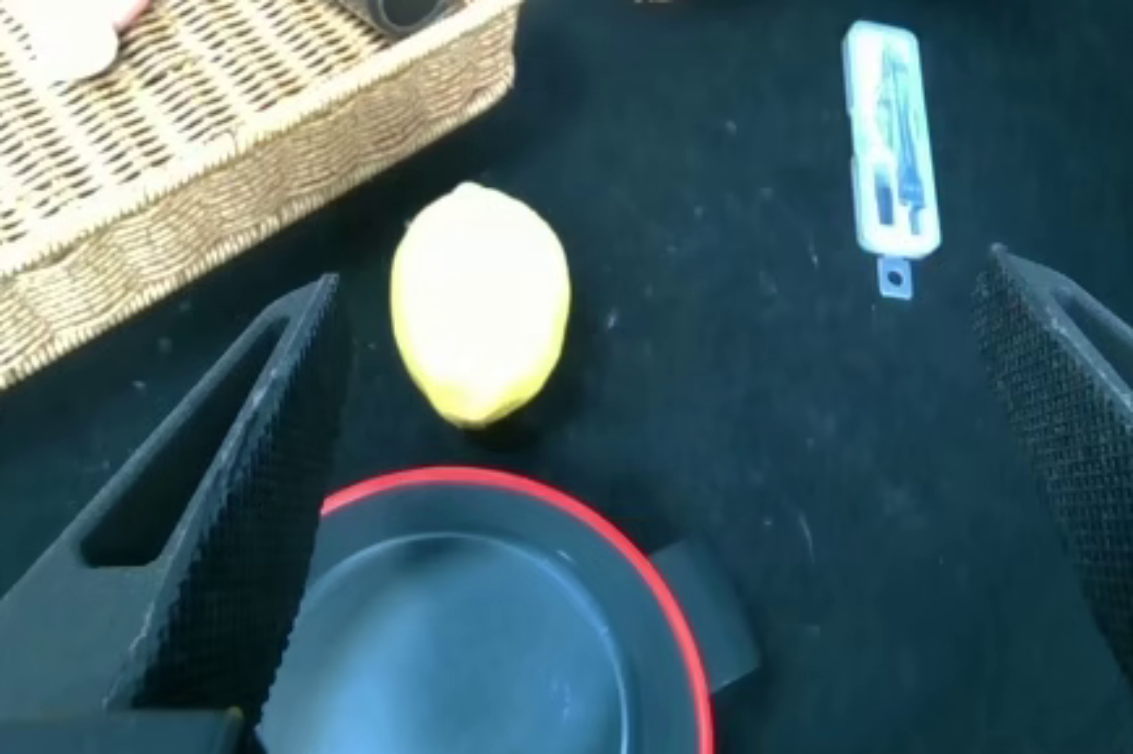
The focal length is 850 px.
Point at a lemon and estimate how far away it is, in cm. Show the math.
Pixel: (481, 272)
Endpoints: (421, 214), (538, 389)
Size in the image = sqrt((538 - 421)^2 + (389 - 214)^2) = 211 px
Actual size: about 7.4 cm
Depth = focal length * actual size / size in the image = 850 * 7.4 / 211 = 29.8 cm
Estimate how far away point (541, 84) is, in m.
0.386
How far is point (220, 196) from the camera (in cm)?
29.0
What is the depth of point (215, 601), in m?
0.076
